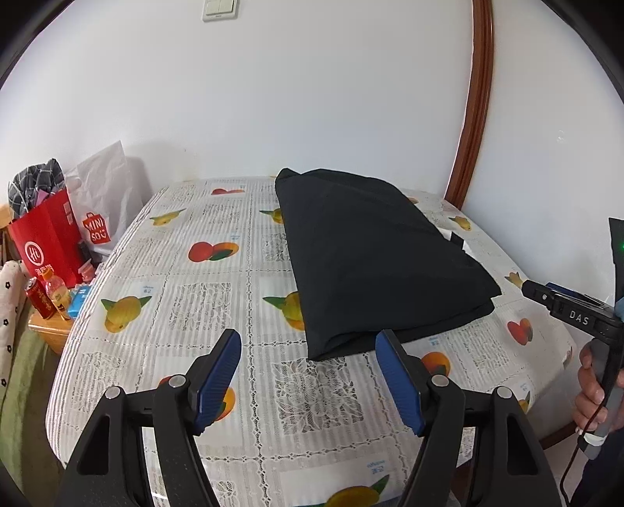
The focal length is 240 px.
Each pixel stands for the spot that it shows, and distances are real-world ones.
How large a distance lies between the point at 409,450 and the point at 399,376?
0.477 feet

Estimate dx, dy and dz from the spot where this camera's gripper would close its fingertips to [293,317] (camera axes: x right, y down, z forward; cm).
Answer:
(-1.8, 1.8, 13.2)

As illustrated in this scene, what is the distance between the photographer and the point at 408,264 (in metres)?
0.280

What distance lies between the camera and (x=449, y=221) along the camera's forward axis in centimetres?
53.7

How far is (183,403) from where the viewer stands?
0.062 m

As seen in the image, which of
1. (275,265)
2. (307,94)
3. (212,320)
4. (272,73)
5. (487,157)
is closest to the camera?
(212,320)

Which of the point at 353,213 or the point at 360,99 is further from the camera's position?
the point at 360,99

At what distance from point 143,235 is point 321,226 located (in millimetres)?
313

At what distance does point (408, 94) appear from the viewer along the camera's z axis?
0.485m

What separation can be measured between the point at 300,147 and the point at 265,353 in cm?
52.1

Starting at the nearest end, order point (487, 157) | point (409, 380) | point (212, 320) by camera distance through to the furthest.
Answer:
point (409, 380) < point (212, 320) < point (487, 157)

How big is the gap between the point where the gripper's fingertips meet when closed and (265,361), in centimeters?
10.9

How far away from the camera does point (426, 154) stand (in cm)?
61.4

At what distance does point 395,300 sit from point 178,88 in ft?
2.100

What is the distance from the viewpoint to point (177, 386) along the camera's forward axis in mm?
66

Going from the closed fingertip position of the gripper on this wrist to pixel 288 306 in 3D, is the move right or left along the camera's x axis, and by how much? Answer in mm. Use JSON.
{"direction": "left", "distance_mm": 23}

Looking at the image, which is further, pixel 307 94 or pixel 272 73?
pixel 307 94

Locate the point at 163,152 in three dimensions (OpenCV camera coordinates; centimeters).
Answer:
(-37.6, -30.5, 48.3)

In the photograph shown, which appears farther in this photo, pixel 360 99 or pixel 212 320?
pixel 360 99

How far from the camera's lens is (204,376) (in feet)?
0.241

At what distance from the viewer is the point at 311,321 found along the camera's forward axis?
0.238 metres

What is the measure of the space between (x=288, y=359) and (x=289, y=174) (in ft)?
1.439

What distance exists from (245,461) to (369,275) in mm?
226

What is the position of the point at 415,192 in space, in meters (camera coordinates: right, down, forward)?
(0.331, -0.241, 0.669)

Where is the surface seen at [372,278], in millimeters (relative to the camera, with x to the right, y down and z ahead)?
(71, 9, 262)

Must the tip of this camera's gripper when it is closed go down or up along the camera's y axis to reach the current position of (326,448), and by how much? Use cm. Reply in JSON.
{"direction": "down", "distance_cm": 11.0}

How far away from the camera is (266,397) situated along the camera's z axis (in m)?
0.188
